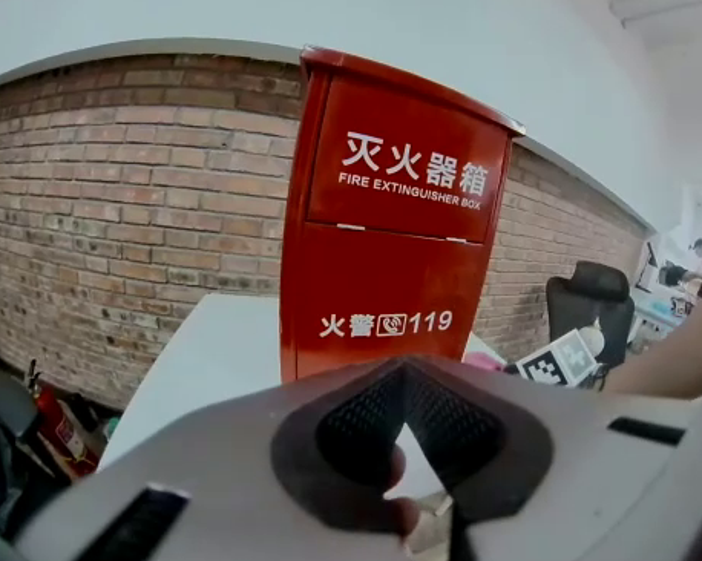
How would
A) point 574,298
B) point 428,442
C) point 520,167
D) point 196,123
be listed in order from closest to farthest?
point 428,442 → point 196,123 → point 520,167 → point 574,298

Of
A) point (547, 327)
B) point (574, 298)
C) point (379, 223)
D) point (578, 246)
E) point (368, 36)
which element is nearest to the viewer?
point (379, 223)

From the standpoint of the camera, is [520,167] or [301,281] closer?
[301,281]

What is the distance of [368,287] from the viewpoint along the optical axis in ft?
1.099

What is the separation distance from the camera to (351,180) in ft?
0.910

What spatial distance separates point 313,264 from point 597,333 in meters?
1.118

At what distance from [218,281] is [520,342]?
59.48 inches

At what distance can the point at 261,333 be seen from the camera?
58.2 centimetres

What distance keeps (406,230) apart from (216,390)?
0.434 meters

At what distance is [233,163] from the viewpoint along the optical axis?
0.596m

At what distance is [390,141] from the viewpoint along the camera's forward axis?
0.262 metres

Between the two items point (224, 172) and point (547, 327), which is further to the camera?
point (547, 327)

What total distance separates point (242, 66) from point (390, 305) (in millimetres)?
755

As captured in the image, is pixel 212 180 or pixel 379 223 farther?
pixel 212 180

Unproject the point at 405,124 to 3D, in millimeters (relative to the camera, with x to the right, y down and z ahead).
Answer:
(65, -203, 254)

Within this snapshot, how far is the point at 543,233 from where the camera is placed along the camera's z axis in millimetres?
889

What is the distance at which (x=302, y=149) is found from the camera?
257 millimetres

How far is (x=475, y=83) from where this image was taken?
1.535 ft

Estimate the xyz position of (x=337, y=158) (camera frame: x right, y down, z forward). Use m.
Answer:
(-0.021, -0.150, 0.265)

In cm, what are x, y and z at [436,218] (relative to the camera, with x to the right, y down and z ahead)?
(12.2, -8.9, 31.1)

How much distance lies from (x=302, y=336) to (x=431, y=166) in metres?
0.306

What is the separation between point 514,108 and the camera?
0.510 m

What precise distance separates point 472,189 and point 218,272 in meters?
0.730
